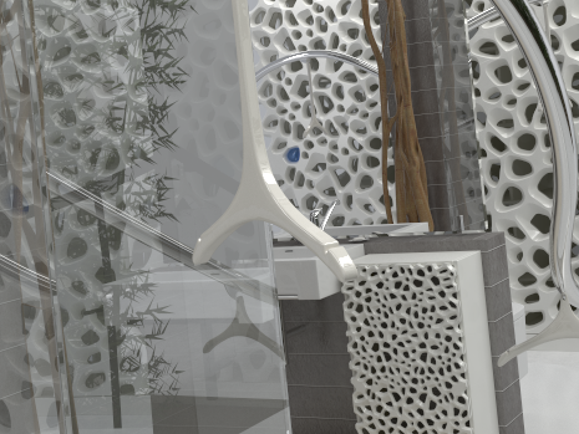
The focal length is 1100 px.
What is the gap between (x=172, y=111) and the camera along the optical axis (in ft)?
8.32

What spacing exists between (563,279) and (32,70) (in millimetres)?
1649

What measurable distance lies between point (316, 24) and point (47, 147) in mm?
2535

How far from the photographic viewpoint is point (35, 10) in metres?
2.17

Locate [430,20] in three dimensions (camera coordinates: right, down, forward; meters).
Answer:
(0.56, -0.78, 4.31)

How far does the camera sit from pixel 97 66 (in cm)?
232

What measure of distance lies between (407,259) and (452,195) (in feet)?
1.19

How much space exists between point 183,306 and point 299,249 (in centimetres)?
202

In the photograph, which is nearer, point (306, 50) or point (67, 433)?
point (67, 433)

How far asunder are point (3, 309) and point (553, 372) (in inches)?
148

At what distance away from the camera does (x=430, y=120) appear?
436cm

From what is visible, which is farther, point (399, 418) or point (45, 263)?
point (399, 418)

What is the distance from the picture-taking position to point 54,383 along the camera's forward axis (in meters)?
2.24

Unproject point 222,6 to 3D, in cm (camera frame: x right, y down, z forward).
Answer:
(-17, -52, 272)

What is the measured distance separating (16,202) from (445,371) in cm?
220

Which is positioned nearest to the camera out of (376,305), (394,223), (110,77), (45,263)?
(45,263)

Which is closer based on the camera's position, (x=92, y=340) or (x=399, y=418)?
(x=92, y=340)

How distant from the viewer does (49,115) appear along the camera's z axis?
2.20 metres

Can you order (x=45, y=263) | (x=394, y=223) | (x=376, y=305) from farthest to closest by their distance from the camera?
(x=394, y=223)
(x=376, y=305)
(x=45, y=263)

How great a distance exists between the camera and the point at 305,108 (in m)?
4.65

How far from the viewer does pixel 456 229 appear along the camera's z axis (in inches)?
172

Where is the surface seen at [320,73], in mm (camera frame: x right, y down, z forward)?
(130, -599, 4588)

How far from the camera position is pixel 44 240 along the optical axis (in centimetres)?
221
